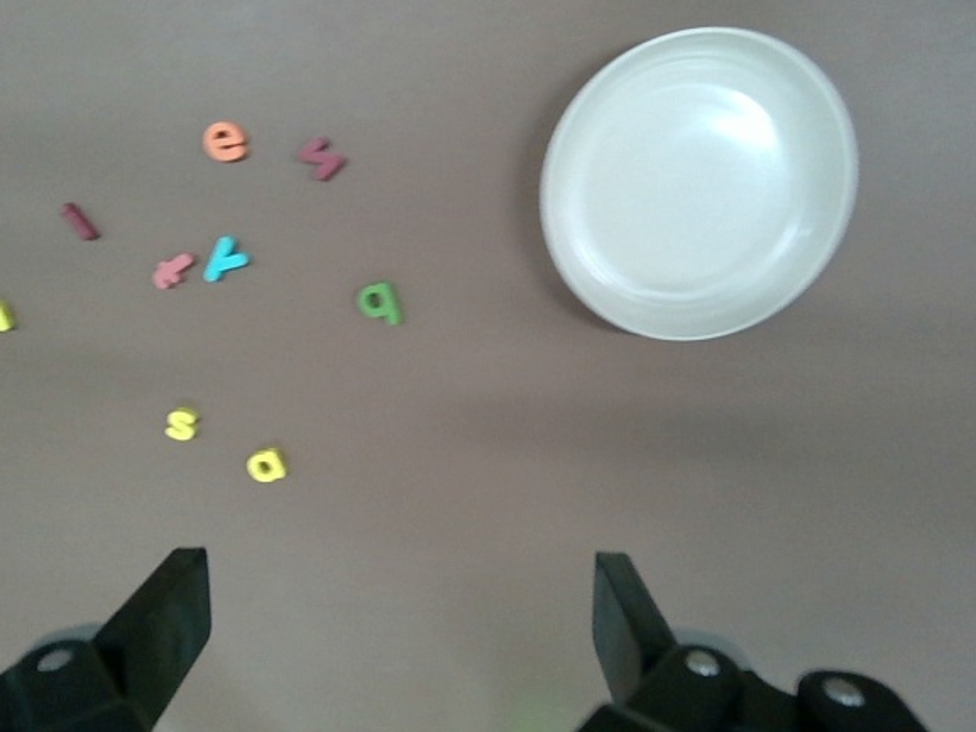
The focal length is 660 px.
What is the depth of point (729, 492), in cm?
50.5
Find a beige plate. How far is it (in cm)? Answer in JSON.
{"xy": [699, 181], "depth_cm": 43.7}
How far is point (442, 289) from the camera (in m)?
0.473
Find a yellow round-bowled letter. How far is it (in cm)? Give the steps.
Location: (268, 465)
Endpoints: (247, 472), (285, 459)
Apparent size = sqrt((285 - 247)^2 + (472 - 459)^2) = 40 px
Real size ≈ 3.3 cm
Distance from the camera = focal length * real size / apparent size = 660 * 3.3 / 40 = 54.5 cm
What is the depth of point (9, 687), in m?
0.101
